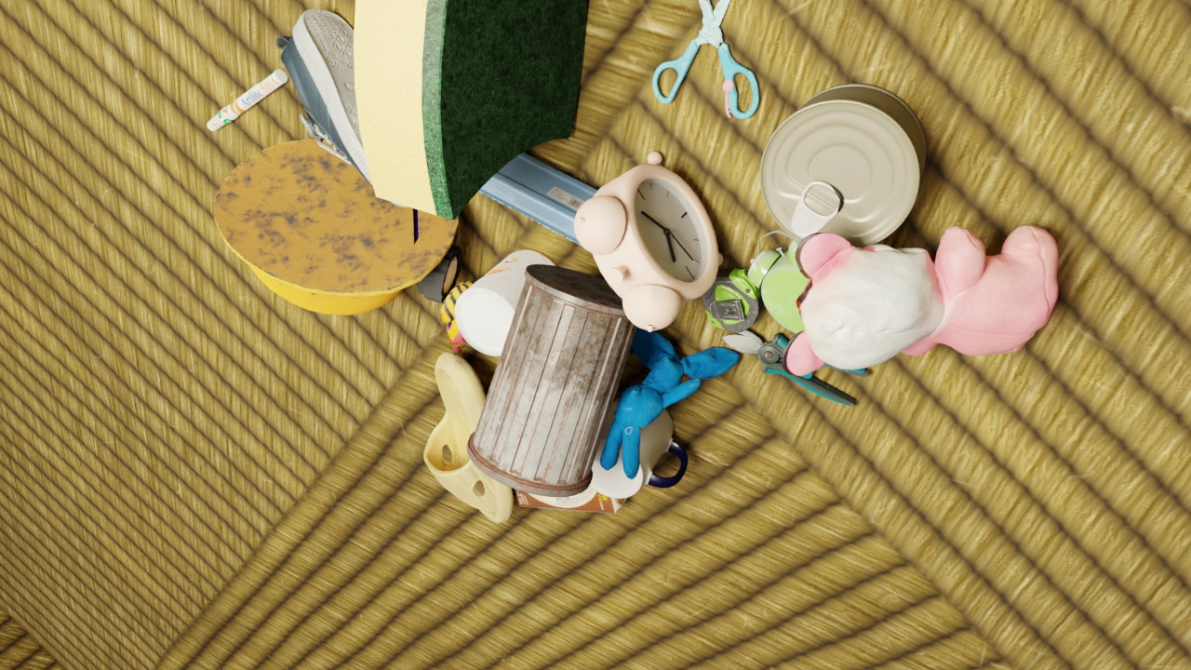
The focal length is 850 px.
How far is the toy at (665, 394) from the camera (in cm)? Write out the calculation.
Edge pixels: (668, 340), (628, 479)
Real size parallel to the image plane ≈ 14.8 cm
Size in the image = √((668 - 628)² + (479 - 340)²) = 145 px
Depth = focal length × real size / size in the image = 850 × 14.8 / 145 = 86.8 cm
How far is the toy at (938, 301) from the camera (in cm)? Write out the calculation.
Edge pixels: (799, 304), (1057, 294)
Real size parallel to the image plane ≈ 21.5 cm
Size in the image = √((1057 - 799)² + (304 - 294)²) = 258 px
Depth = focal length × real size / size in the image = 850 × 21.5 / 258 = 70.8 cm
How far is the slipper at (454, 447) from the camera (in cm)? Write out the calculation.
Edge pixels: (446, 352), (495, 522)
Real size parallel to the image plane ≈ 21.9 cm
Size in the image = √((495 - 446)² + (522 - 352)²) = 177 px
Depth = focal length × real size / size in the image = 850 × 21.9 / 177 = 105.2 cm
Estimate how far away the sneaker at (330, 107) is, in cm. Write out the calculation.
Edge pixels: (304, 11), (369, 182)
Real size parallel to the image plane ≈ 19.5 cm
Size in the image = √((369 - 304)² + (182 - 11)²) = 183 px
Depth = focal length × real size / size in the image = 850 × 19.5 / 183 = 90.6 cm
